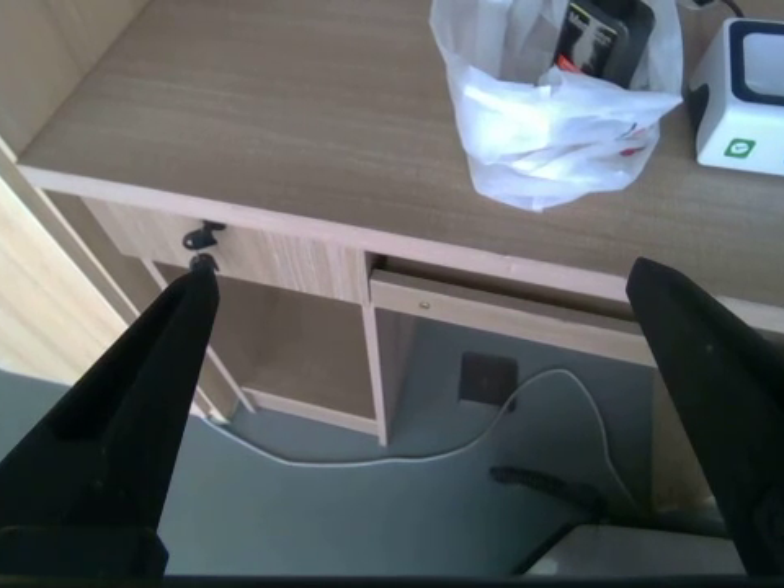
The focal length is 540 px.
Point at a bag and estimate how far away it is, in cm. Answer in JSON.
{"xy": [551, 98], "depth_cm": 36.7}
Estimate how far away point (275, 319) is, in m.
1.09
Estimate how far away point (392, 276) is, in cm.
52.9
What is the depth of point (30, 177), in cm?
49.6
